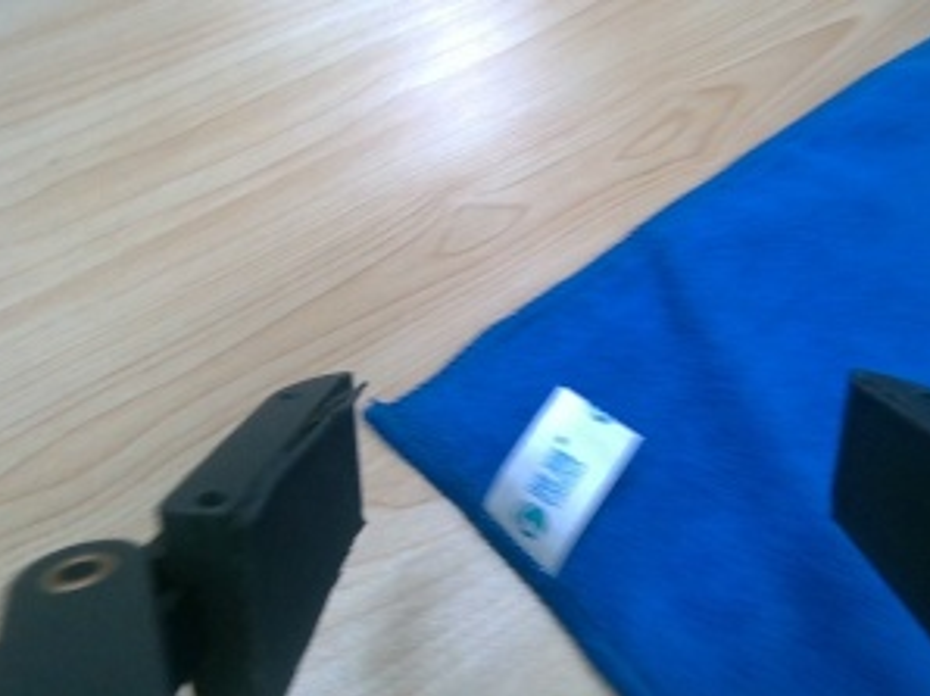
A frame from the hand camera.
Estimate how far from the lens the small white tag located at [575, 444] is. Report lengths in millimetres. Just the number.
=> 161
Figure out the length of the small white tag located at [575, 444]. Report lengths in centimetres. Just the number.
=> 3.5
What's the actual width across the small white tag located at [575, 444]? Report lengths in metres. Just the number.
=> 0.024
